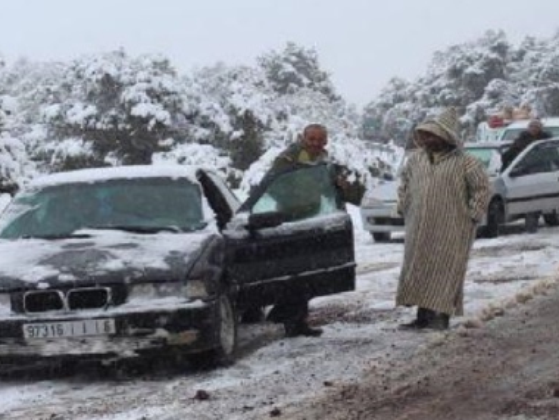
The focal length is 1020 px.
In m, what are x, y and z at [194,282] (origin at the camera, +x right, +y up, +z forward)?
(-0.53, -0.46, 6.46)

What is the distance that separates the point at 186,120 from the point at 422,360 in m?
21.5

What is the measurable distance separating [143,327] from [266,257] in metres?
1.60

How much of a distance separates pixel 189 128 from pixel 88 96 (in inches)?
124

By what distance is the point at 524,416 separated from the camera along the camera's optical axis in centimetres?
515

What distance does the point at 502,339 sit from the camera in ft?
24.0

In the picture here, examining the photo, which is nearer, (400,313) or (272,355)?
(272,355)

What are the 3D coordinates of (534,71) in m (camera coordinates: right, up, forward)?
(16.79, 9.09, 67.35)

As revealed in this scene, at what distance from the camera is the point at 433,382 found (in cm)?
602

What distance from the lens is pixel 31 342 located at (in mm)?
6276

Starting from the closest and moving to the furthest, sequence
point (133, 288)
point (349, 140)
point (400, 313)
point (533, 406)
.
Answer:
point (533, 406) < point (133, 288) < point (400, 313) < point (349, 140)

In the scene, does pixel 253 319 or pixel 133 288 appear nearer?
pixel 133 288

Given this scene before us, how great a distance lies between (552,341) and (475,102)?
6412 cm

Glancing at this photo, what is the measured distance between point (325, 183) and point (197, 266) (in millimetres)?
1985

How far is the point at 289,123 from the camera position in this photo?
29020 mm

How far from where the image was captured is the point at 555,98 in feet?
217

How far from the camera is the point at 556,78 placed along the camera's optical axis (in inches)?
2607

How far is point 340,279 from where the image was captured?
26.5 ft

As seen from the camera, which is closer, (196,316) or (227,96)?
(196,316)

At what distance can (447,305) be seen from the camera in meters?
7.79

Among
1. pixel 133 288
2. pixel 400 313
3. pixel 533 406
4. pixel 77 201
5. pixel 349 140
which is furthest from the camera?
pixel 349 140

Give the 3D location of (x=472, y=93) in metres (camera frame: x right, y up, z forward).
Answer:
(13.88, 8.34, 73.48)

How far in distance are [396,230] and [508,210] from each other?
1806 millimetres
